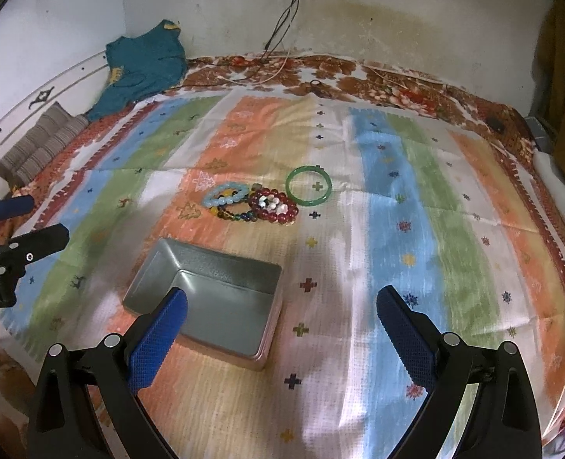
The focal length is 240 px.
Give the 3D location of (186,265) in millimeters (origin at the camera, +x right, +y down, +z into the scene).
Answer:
(-116, 44, 270)

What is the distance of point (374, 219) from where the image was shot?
0.341 meters

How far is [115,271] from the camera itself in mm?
266

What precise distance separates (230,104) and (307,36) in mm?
535

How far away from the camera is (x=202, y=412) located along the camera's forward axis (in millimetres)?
172

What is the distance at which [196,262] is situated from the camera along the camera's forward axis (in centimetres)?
25.7

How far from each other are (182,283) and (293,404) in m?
0.186

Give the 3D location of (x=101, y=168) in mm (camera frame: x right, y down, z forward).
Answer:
(-424, -141, 428)

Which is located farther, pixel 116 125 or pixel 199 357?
pixel 116 125

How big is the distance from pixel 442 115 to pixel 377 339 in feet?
2.638

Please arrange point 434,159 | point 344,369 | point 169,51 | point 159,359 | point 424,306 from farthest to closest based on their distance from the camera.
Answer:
1. point 169,51
2. point 434,159
3. point 424,306
4. point 344,369
5. point 159,359

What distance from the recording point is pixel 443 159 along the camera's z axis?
469mm

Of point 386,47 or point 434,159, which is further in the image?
point 386,47

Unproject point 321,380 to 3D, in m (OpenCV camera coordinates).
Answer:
(0.036, 0.144, 0.193)

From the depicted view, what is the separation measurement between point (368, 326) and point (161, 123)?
654 millimetres

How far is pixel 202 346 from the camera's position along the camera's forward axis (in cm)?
17.3

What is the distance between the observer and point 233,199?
0.350 m

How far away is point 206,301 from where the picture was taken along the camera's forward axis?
0.259m

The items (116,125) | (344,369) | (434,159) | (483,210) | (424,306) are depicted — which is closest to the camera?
(344,369)

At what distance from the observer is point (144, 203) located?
35.3cm

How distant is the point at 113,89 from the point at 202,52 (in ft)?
1.516

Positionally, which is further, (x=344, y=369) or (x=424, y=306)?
(x=424, y=306)

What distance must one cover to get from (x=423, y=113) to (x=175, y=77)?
93.9 cm
